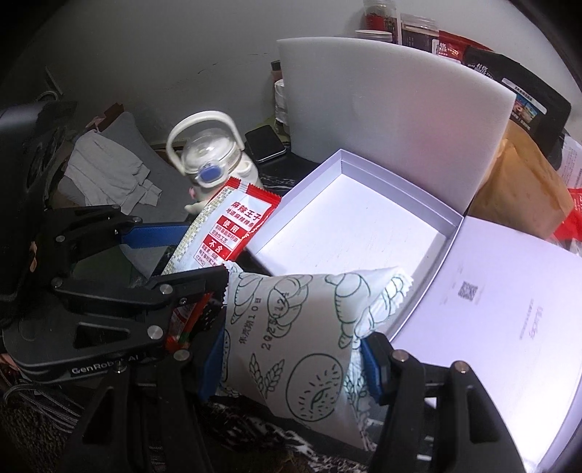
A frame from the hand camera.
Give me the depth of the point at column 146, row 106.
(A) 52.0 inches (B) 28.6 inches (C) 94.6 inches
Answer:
B
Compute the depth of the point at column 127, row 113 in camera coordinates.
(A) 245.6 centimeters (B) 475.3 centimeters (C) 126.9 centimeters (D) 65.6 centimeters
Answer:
D
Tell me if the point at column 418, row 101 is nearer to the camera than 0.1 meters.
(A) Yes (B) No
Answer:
B
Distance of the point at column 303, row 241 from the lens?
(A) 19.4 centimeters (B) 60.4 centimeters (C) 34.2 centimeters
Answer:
C
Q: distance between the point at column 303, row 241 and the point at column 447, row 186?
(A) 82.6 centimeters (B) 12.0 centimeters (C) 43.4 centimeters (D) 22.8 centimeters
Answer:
D
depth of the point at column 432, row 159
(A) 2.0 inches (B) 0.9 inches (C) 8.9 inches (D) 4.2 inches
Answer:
C
